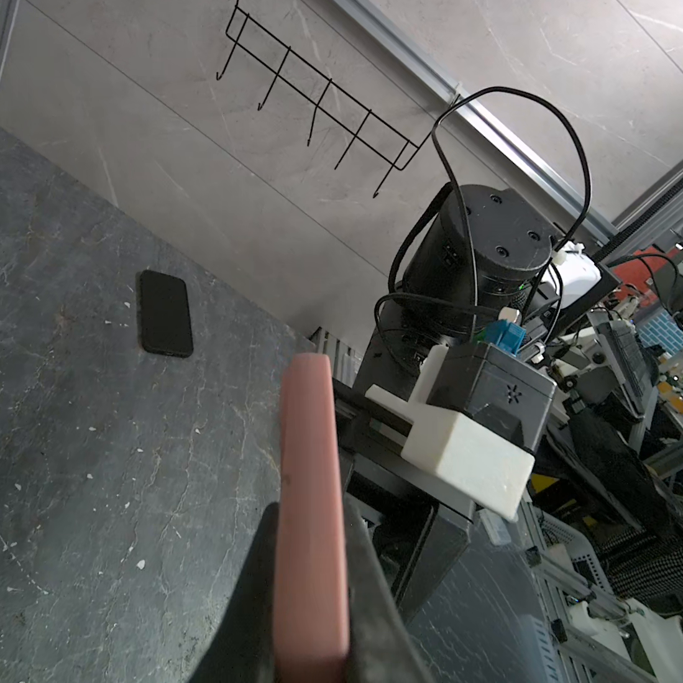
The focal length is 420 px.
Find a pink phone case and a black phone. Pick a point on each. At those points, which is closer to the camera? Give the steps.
Pink phone case: at (310, 614), depth: about 6.0 cm
Black phone: at (165, 324), depth: about 62.6 cm
Depths: 6.0 < 62.6
Closer: pink phone case
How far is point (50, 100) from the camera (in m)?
0.737
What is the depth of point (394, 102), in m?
0.665
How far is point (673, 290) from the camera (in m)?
0.650
